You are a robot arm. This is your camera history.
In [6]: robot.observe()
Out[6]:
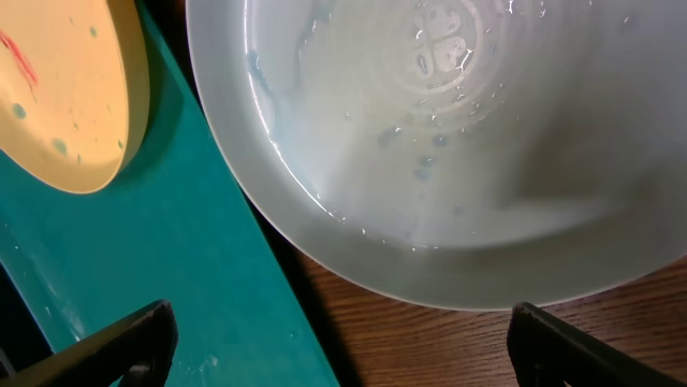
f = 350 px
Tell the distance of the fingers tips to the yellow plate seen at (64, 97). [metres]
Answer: 0.223 m.
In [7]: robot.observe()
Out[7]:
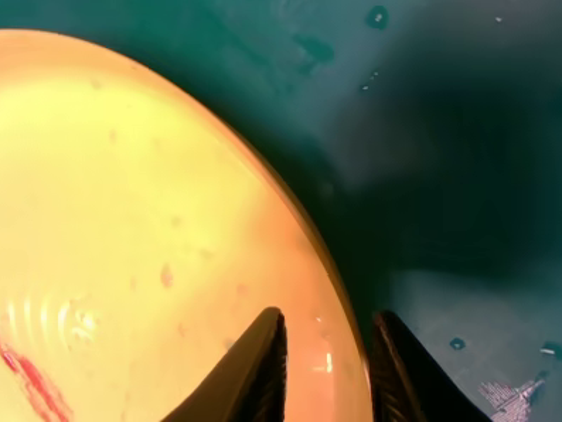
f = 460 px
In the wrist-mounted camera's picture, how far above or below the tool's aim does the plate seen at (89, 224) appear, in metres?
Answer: Up by 0.002 m.
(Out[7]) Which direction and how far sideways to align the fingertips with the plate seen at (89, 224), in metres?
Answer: Left by 0.067 m.
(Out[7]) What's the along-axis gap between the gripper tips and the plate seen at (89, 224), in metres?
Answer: 0.039 m.
